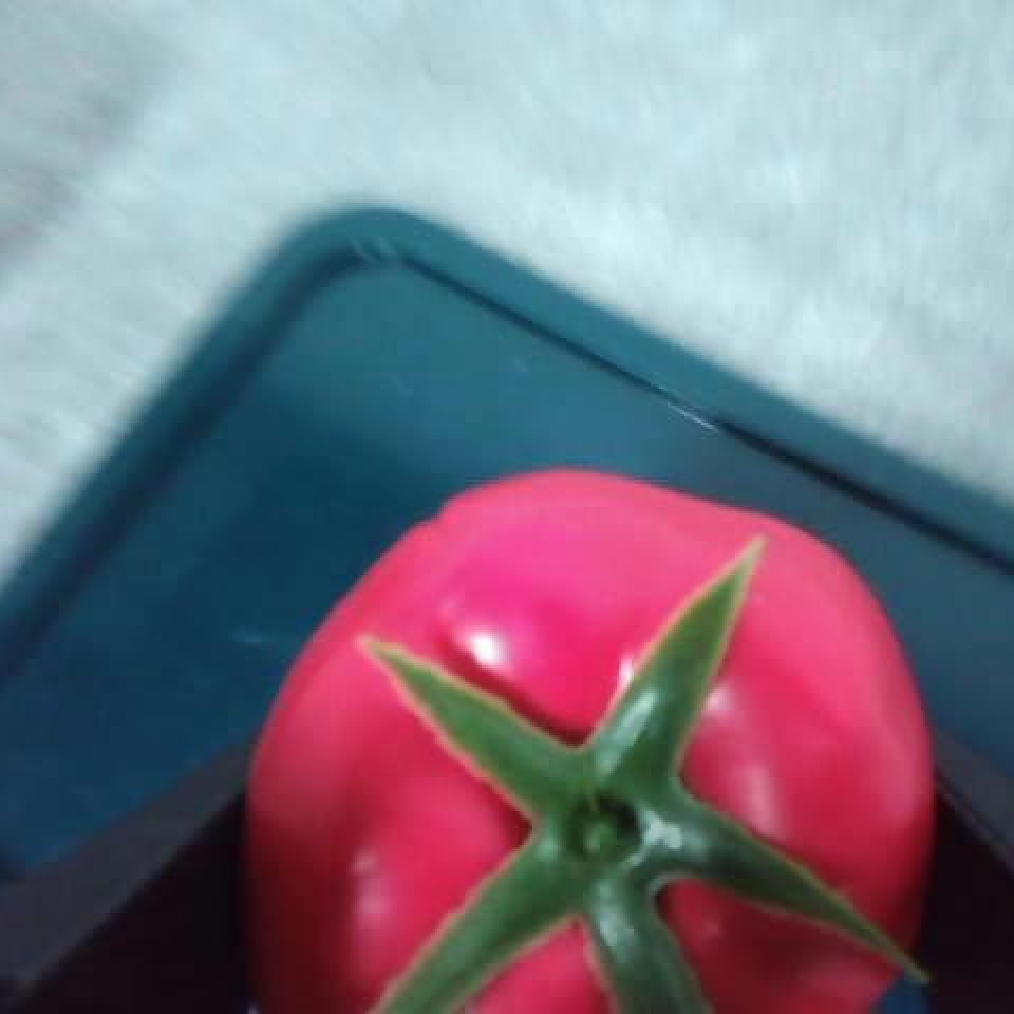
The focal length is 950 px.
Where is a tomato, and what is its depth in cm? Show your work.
Position in the image: (554, 586)
Edges: (260, 742), (926, 742)
Size in pixels = 926 − 260 = 666 px
Actual size ≈ 6.9 cm
Depth = focal length × actual size / size in pixels = 950 × 6.9 / 666 = 9.8 cm
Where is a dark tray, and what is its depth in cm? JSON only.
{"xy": [393, 368], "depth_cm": 19.5}
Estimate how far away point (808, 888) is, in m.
0.085
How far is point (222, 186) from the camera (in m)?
0.216
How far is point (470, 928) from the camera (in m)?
0.083
